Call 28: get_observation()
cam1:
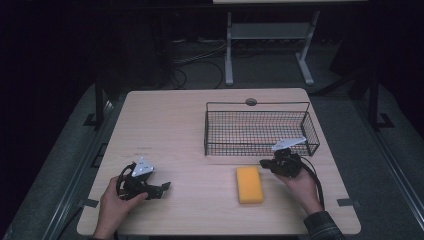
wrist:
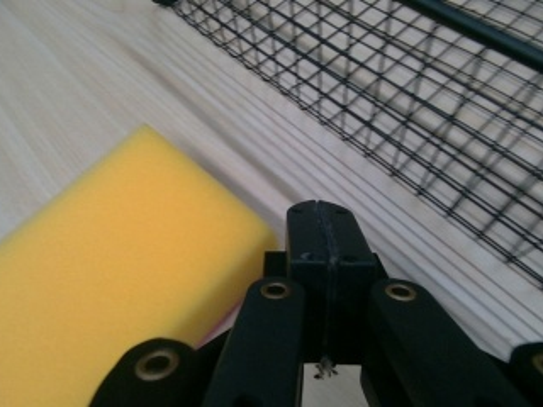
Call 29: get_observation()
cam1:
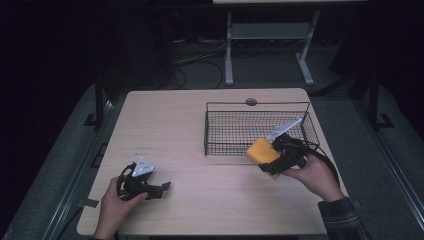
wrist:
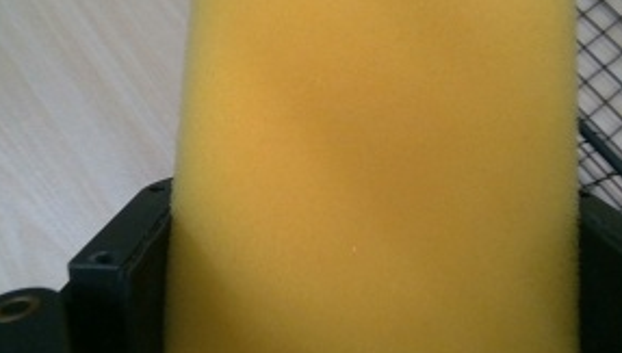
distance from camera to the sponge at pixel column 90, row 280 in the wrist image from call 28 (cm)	11.8
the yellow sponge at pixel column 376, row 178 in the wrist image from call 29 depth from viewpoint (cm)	7.4
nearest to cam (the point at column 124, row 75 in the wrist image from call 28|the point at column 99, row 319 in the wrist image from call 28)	point at column 99, row 319 in the wrist image from call 28
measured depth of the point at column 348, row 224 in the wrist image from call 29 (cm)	7.4
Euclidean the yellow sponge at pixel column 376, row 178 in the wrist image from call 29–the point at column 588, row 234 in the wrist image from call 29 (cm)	3.6
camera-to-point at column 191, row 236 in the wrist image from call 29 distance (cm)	7.6
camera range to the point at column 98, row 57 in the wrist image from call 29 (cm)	23.6
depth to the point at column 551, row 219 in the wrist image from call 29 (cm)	7.5
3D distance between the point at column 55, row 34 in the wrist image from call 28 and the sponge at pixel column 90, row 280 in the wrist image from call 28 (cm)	18.3
